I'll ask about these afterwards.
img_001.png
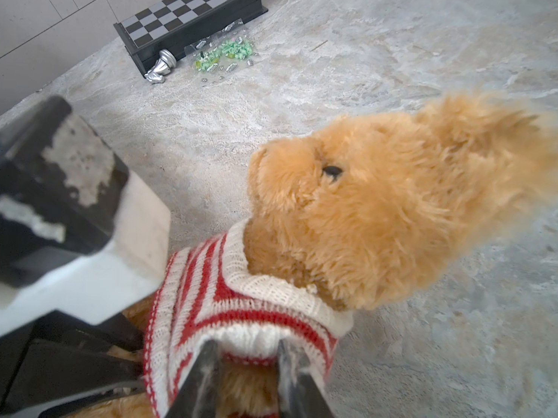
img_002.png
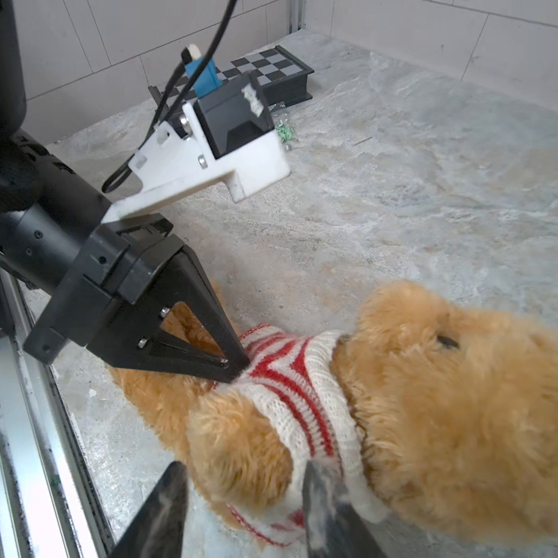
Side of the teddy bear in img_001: right.
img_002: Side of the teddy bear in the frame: right.
